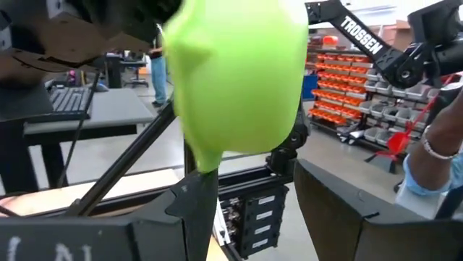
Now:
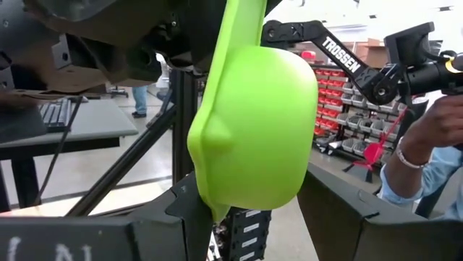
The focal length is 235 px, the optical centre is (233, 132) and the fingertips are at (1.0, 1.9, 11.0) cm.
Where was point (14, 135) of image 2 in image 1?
[23, 111]
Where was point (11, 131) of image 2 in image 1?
[20, 108]
